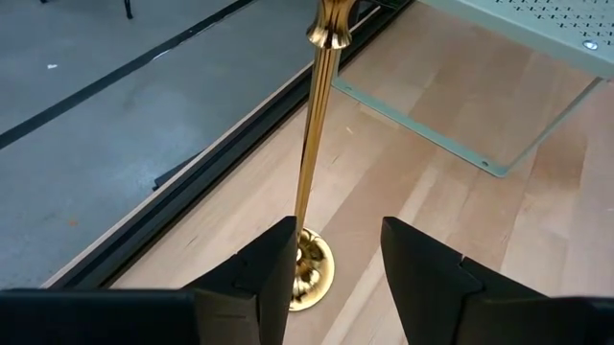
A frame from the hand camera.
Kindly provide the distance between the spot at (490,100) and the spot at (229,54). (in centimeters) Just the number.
155.2
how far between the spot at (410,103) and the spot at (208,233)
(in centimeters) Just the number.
26.5
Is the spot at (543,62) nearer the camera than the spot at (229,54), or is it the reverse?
spot at (543,62)
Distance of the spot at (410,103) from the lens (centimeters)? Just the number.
36.5
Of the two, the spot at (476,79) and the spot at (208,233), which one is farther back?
spot at (476,79)
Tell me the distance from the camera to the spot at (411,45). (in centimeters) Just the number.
43.2
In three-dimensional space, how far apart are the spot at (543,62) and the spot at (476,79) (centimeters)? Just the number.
12.8
